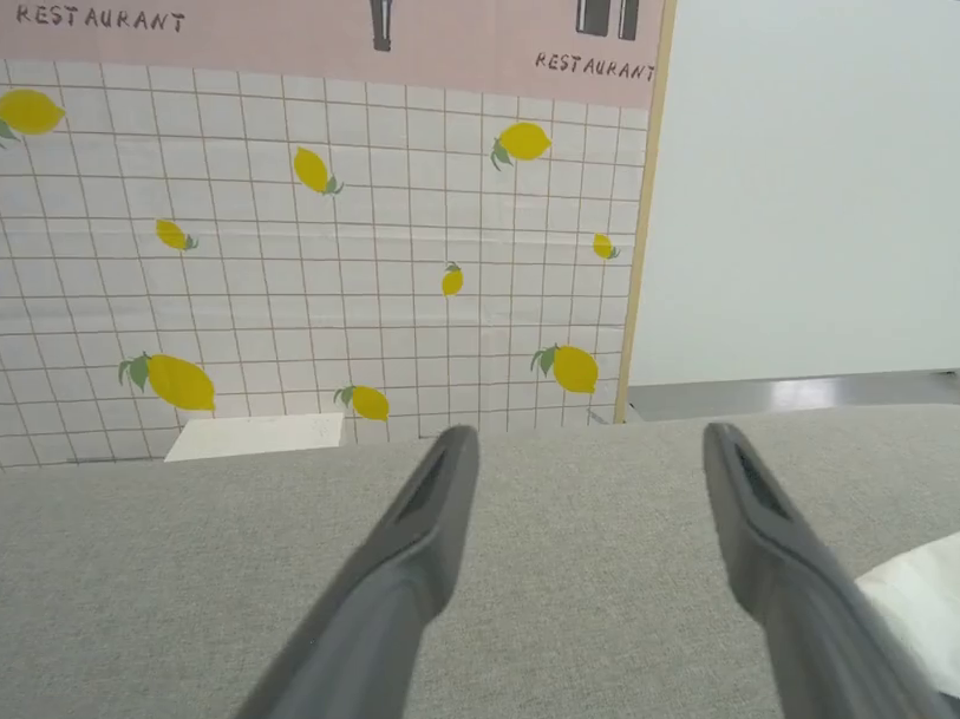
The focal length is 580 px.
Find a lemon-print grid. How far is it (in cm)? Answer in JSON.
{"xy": [300, 302], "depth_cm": 83.9}
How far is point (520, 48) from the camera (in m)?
0.770
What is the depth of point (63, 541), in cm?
32.0
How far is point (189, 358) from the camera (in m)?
0.834
